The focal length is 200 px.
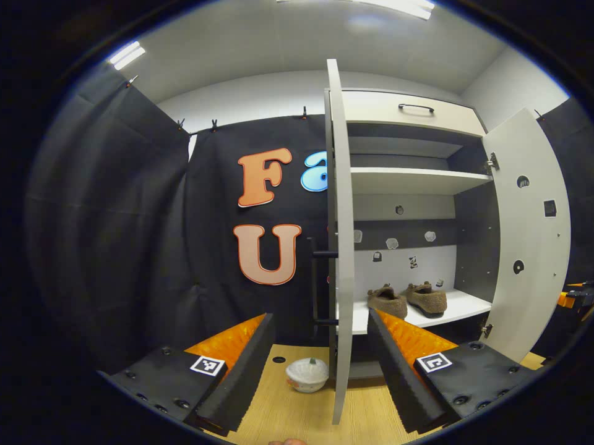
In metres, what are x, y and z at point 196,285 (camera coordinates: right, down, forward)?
(-0.455, 0.310, 0.761)

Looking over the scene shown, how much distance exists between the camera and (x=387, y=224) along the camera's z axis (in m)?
0.685

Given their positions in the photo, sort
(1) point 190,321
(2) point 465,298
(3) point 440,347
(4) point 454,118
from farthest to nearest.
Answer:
(1) point 190,321, (2) point 465,298, (4) point 454,118, (3) point 440,347

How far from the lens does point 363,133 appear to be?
489 mm

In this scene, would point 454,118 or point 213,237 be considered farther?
point 213,237

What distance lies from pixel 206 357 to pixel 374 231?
0.708 m

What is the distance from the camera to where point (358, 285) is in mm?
692

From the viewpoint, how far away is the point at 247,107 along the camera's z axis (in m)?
0.927

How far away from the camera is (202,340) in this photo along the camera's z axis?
2.269ft

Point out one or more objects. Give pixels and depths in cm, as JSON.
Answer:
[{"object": "white lidded bowl", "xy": [306, 375], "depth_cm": 38.5}, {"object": "pale shoe cabinet", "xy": [411, 180], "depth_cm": 52.1}]

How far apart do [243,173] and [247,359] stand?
841 mm

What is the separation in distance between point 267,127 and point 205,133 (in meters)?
0.352

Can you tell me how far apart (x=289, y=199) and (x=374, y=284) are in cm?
50.2

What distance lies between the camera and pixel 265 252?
78.3cm

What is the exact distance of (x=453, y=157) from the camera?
1.819ft

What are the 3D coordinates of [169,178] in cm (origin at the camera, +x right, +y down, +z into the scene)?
(-57.4, -22.4, 73.3)

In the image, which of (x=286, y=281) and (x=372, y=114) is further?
(x=286, y=281)

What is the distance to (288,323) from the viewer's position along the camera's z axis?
764 millimetres
